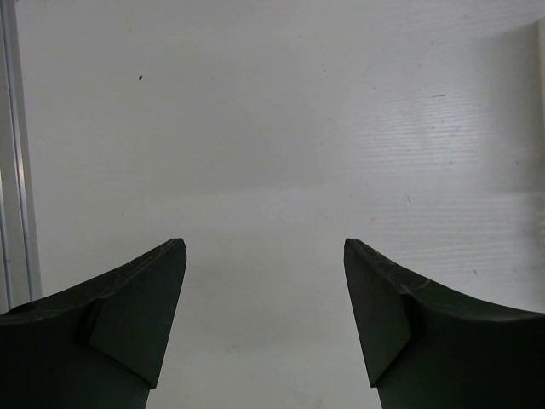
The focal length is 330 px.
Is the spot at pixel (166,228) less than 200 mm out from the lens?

no

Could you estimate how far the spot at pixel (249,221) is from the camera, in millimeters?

303 mm

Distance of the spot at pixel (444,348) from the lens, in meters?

0.061 m

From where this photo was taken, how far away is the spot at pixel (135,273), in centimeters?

10.1 cm

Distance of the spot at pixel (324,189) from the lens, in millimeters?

290 mm

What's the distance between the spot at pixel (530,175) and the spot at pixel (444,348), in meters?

0.268 m

